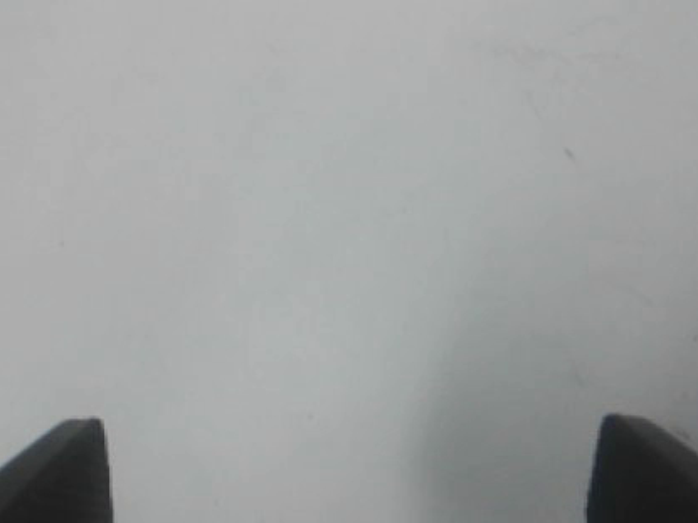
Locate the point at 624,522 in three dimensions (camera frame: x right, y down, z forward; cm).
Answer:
(3.5, 3.3, 10.8)

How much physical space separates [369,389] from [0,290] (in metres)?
0.12

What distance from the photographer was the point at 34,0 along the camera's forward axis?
280mm

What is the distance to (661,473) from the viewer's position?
0.10 meters

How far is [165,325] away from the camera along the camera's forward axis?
257 mm

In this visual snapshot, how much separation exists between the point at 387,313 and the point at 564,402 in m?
0.06

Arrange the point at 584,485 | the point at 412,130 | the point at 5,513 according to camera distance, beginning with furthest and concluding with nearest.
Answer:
the point at 412,130 → the point at 584,485 → the point at 5,513

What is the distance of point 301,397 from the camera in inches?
9.70

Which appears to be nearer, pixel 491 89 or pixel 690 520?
pixel 690 520

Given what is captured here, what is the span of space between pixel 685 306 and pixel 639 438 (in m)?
0.13

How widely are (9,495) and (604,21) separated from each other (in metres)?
0.21

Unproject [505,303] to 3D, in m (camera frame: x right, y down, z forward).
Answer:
(0.044, 0.012, 0.239)

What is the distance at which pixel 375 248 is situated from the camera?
248mm

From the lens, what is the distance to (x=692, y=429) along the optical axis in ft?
0.74

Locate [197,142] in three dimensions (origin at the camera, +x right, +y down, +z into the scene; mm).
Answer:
(-47, -37, 262)

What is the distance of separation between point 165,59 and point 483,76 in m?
0.10

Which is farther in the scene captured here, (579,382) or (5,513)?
(579,382)

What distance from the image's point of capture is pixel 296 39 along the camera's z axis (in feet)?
0.85

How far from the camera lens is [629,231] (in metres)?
0.23

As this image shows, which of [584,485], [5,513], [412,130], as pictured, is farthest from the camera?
[412,130]

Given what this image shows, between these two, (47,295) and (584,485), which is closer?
(584,485)

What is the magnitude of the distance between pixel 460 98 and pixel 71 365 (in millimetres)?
144

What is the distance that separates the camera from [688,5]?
23.9 cm
